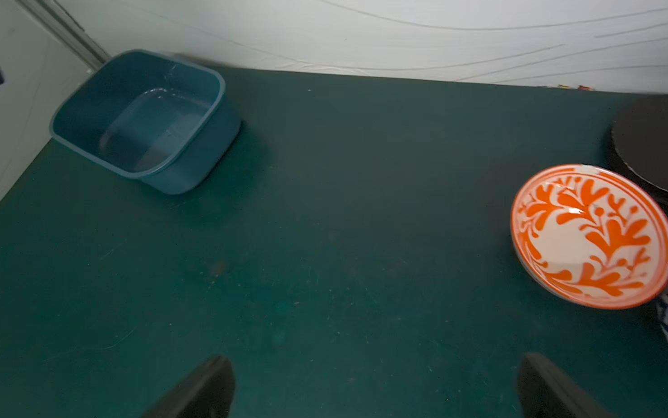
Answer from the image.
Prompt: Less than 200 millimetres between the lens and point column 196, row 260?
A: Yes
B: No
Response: B: No

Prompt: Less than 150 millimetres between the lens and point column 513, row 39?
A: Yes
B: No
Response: B: No

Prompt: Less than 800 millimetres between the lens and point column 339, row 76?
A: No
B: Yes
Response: B: Yes

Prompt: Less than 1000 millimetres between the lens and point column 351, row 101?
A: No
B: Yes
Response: B: Yes

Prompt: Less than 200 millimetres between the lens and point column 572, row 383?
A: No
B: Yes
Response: B: Yes

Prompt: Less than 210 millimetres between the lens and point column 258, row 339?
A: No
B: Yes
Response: A: No

